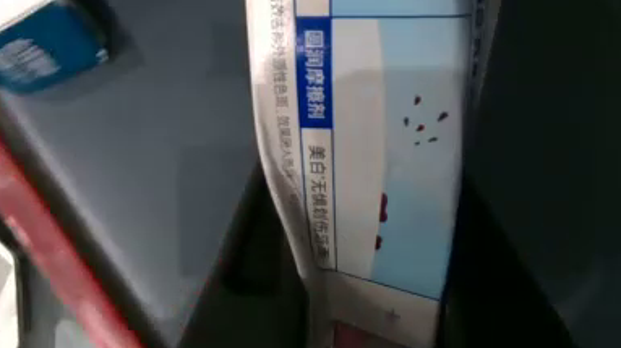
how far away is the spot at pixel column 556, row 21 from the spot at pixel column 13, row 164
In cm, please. approximately 26.9 cm
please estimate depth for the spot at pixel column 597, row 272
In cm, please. approximately 27.5 cm
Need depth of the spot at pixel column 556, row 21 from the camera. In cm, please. approximately 28.3 cm
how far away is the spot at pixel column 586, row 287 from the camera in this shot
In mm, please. approximately 272 mm
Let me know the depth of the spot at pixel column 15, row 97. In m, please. approximately 0.212 m
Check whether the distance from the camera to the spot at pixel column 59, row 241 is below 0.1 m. nope
